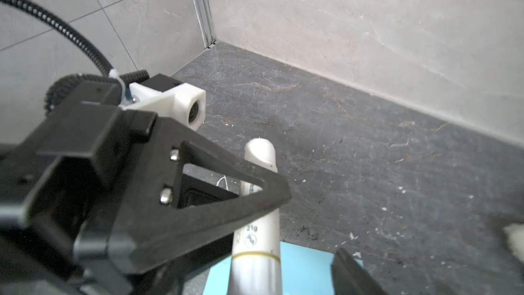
Question: Please find the distance between the white glue stick seen at (258, 242) and the gripper's fingertips.
Answer: 0.8 cm away.

Question: Where's the envelope seen at (310, 272) relative to the claw, left or right?
Answer: Right, no doubt.

Question: 20 cm forward along the gripper axis — would that still leave it short of the envelope seen at (310, 272)?
Answer: No

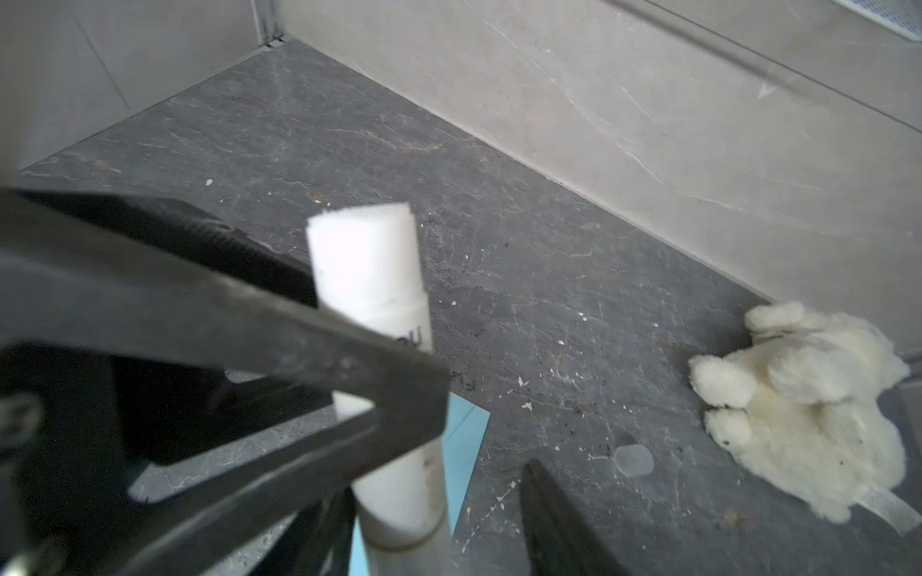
Question: Please find the distance between the white plastic glue stick seen at (366, 269) and the gripper's fingertips.
Answer: 6.3 cm away.

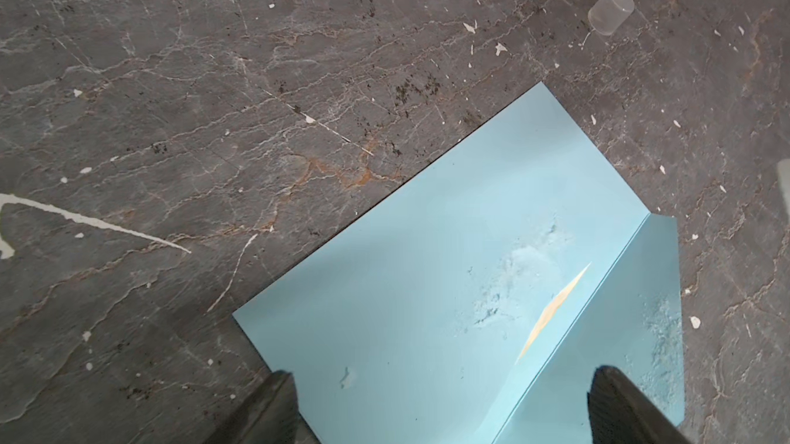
Question: Please find the distance between the letter seen at (551, 310) and the gripper's fingertips.
Answer: 12.7 cm away.

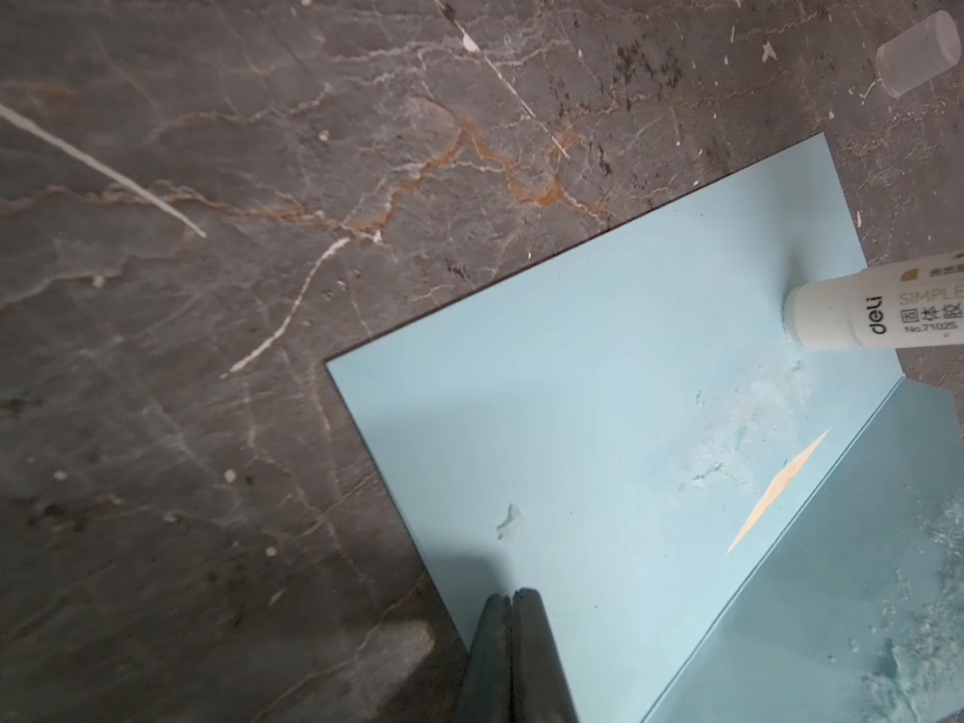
Question: Please find the distance between the letter seen at (776, 491) and the gripper's fingertips.
Answer: 10.4 cm away.

